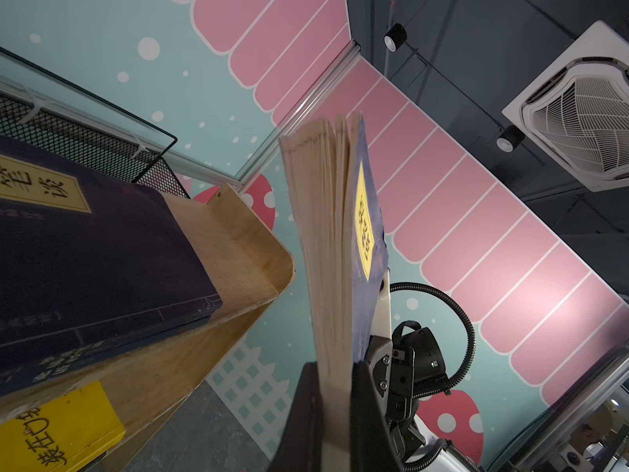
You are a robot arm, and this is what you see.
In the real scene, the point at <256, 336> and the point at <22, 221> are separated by 0.71 metres, point to point.
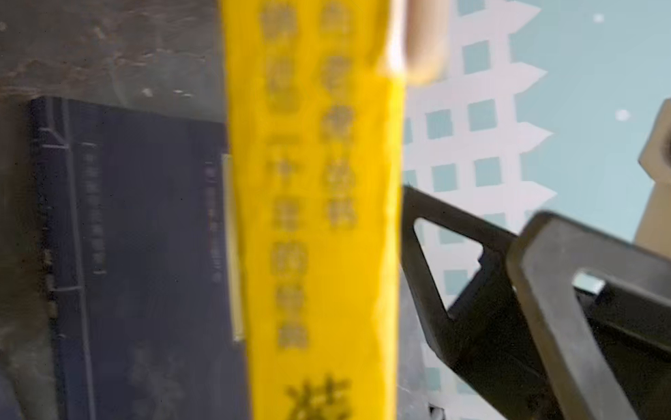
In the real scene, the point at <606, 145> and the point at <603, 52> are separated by 0.09 metres, point to point.
